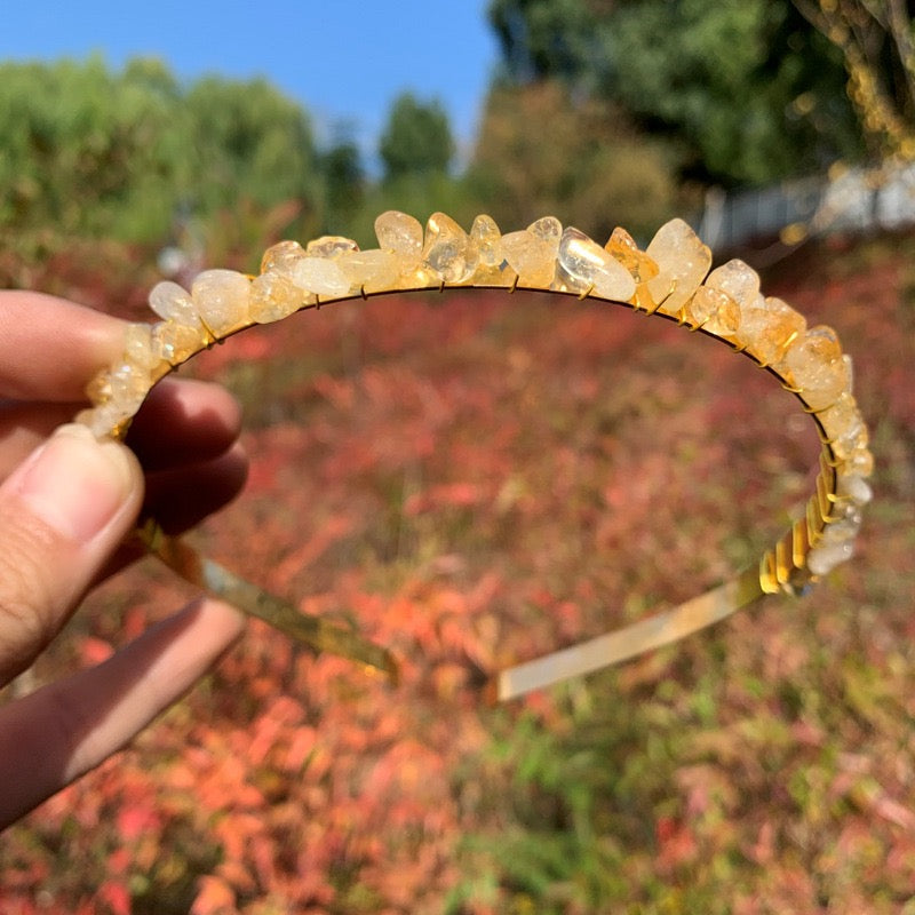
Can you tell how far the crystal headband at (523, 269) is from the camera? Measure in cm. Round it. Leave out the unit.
17
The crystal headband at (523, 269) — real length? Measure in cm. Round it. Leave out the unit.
13
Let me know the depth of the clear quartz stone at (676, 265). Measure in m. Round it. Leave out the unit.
0.18
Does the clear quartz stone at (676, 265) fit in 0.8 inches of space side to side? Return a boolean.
true
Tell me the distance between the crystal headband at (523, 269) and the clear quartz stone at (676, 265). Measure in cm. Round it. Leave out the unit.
3
